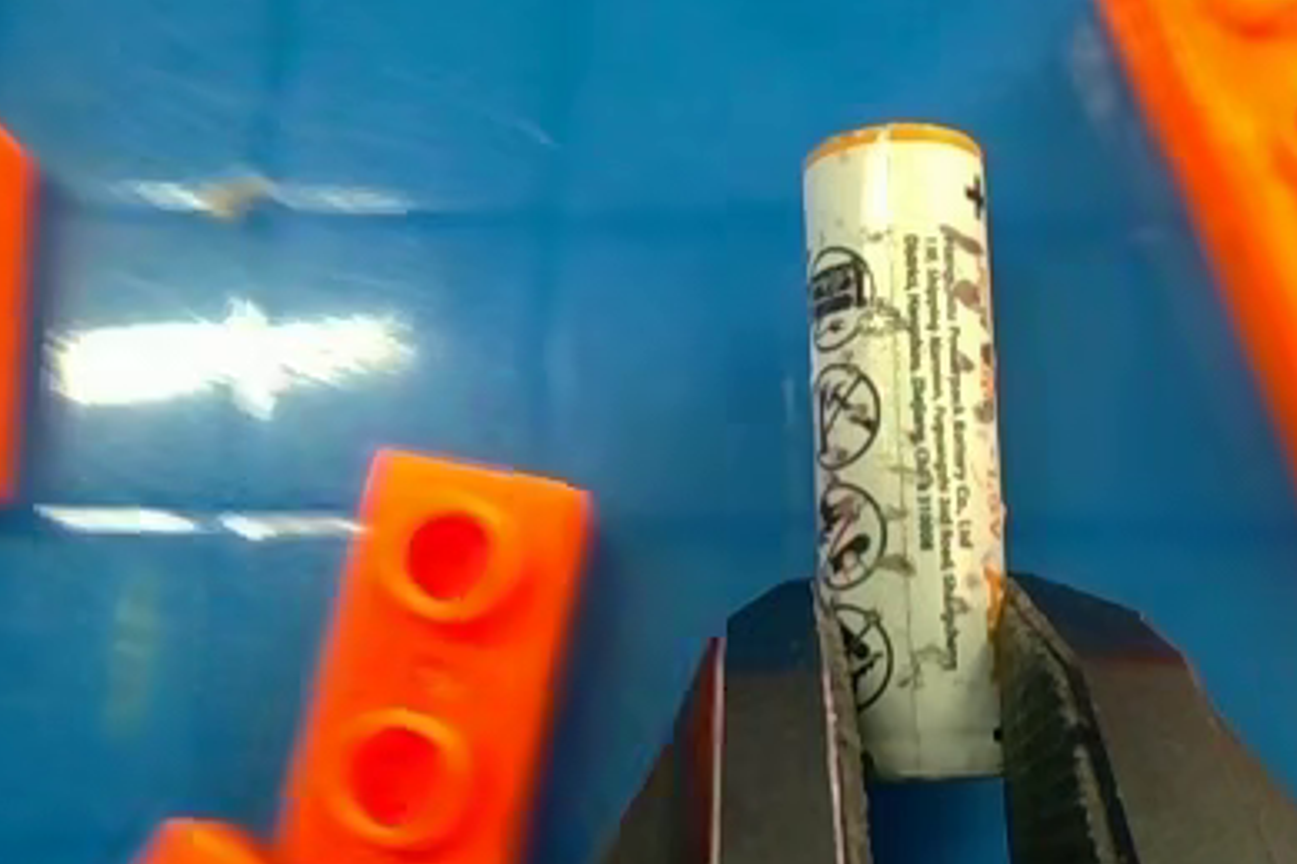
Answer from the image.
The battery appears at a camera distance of 0.094 metres.
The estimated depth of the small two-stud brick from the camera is 0.094 metres.
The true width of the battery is 0.013 metres.
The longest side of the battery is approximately 0.047 metres.
